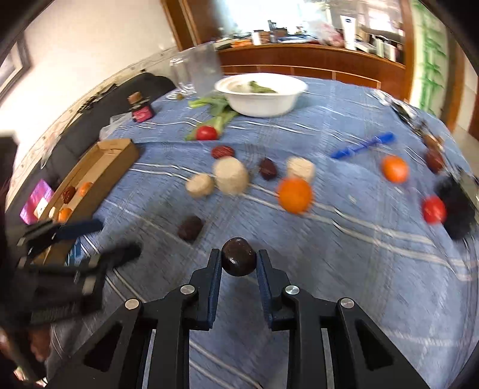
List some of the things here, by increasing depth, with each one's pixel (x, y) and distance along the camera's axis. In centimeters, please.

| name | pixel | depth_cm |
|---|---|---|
| orange fruit | [295, 194] | 14.7 |
| beige round ball | [231, 176] | 16.9 |
| blue marker | [342, 153] | 18.7 |
| orange fruit | [85, 187] | 24.5 |
| red cherry tomato | [204, 133] | 24.6 |
| white plastic bowl | [289, 88] | 26.6 |
| green leafy vegetable | [255, 88] | 28.9 |
| green leafy vegetable | [222, 113] | 30.3 |
| clear plastic pitcher | [196, 70] | 31.7 |
| cardboard box | [103, 165] | 33.0 |
| small dark glass bottle | [142, 111] | 39.9 |

